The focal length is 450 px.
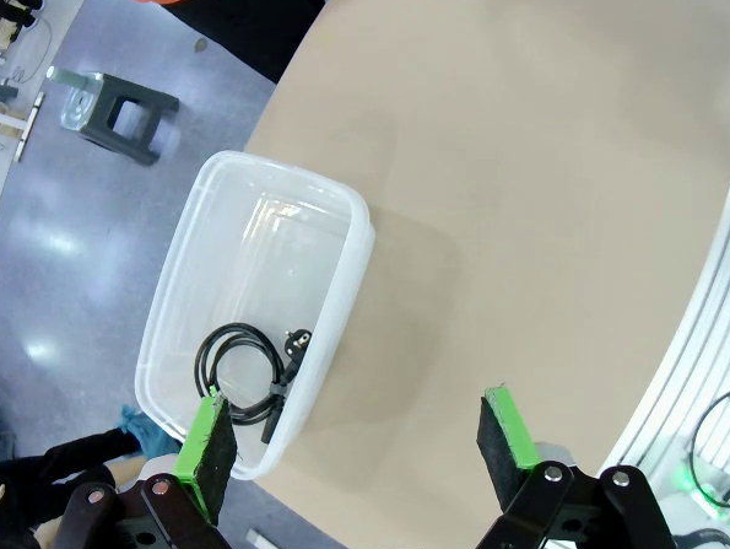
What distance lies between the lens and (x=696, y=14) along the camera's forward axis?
0.41m

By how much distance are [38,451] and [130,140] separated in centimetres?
195.5

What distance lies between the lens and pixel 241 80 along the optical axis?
1.70 m

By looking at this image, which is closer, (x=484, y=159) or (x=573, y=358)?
(x=573, y=358)

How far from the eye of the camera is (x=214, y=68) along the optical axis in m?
1.76

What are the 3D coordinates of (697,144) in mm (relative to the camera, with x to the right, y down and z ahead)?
(396, -157, 409)

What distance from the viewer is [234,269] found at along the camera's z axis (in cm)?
56.4

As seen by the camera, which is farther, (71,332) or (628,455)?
(71,332)

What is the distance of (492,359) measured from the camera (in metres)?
0.47

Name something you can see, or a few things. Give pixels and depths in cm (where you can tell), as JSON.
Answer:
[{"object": "tan counter", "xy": [555, 205], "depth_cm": 46.4}, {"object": "clear bin", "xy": [249, 256]}, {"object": "glossy grey floor", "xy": [52, 280], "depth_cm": 204.1}]

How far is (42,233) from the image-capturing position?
2109mm

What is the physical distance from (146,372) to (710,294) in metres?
0.78

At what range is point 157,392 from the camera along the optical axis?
1.647 ft

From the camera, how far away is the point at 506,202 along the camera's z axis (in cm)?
48.2

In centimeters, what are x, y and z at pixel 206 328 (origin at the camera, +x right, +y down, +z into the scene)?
(-20.9, 7.1, 56.0)

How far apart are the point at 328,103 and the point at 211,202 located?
0.663 feet

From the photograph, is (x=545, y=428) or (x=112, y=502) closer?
(x=112, y=502)

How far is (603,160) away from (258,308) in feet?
1.51
